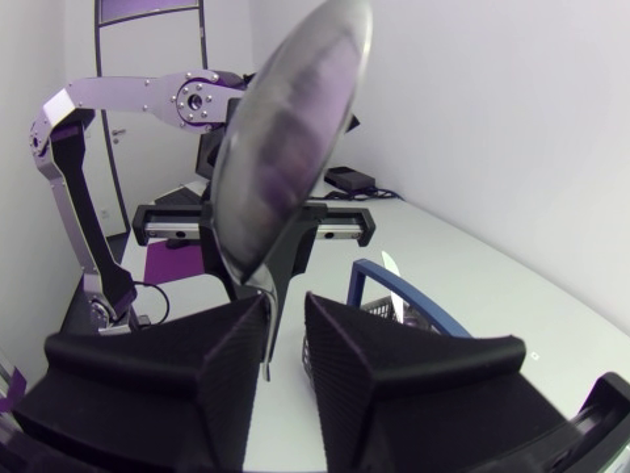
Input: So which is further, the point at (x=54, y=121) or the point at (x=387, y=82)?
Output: The point at (x=387, y=82).
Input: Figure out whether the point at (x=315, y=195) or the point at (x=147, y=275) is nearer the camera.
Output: The point at (x=147, y=275).
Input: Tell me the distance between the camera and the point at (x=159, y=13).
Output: About 187.0 centimeters.
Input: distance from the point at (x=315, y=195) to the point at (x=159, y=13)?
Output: About 241.2 centimeters.
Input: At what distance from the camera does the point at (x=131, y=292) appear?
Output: About 39.7 centimeters.
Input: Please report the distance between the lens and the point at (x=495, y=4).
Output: About 48.9 centimeters.
